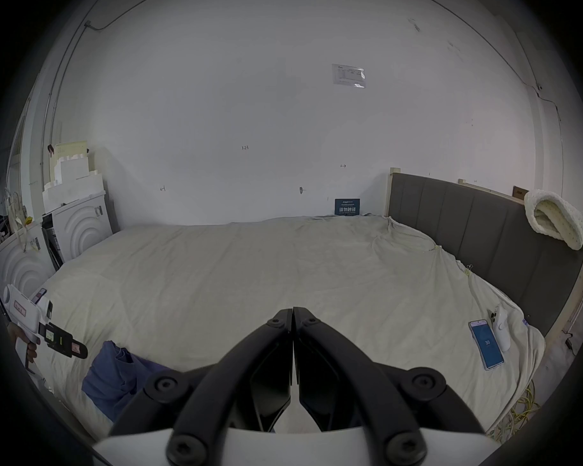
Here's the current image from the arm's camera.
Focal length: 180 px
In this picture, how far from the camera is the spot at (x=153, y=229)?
approximately 1025 mm

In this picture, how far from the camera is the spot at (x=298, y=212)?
approximately 1180 mm

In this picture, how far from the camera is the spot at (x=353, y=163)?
approximately 1074 mm

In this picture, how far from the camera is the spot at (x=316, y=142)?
approximately 1021 mm

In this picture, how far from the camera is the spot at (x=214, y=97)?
approximately 875 mm

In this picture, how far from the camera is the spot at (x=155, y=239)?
approximately 859 mm

